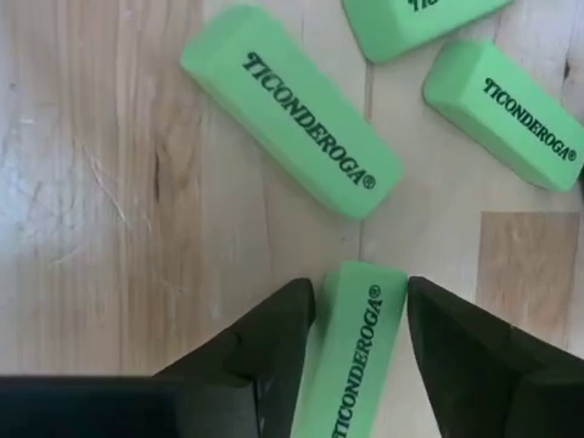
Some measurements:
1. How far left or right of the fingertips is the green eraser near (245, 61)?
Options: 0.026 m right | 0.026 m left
0.026 m left
